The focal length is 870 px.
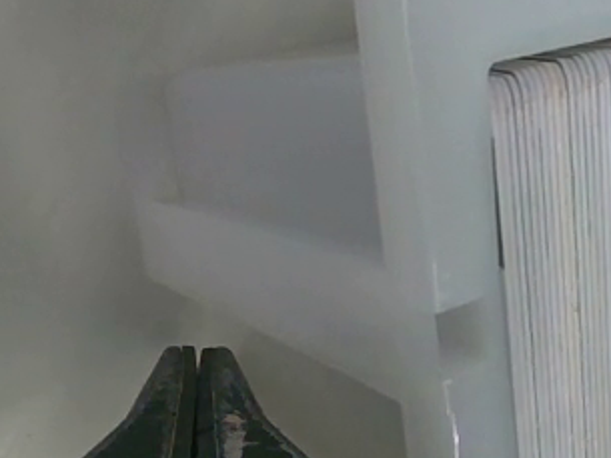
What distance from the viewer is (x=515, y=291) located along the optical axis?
87mm

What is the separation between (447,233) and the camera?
8.2 centimetres

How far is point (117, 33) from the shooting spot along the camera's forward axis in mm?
142

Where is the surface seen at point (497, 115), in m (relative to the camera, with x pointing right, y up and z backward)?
(0.018, 0.011, -0.083)

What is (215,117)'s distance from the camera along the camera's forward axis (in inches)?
5.34

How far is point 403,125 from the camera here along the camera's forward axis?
0.259 ft

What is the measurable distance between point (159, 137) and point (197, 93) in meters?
0.012

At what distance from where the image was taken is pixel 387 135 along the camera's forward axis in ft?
0.263

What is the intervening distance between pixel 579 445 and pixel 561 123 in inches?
1.37

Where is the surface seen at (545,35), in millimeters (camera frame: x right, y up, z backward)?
(22, 18, -85)

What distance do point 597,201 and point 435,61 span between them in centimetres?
2.5

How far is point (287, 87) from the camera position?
11.4 cm

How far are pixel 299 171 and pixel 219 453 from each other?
0.038 meters

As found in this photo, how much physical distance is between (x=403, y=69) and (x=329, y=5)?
8.9 cm

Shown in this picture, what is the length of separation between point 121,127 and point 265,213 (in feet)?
0.115

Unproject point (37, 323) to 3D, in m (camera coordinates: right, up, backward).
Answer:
(-0.045, -0.016, -0.140)

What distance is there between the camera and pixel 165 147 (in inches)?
5.84

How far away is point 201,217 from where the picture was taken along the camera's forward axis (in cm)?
13.1
